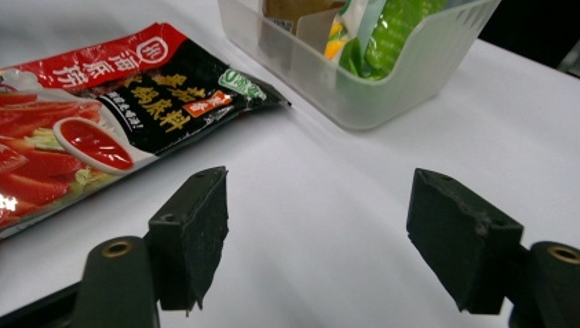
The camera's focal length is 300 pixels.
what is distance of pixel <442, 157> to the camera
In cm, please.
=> 22.6
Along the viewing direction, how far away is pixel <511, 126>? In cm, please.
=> 26.1
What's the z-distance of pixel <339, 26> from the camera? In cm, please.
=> 21.2
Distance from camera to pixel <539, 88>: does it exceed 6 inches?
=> yes
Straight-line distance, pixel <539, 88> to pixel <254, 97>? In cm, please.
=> 29.8
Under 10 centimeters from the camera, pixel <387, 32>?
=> no
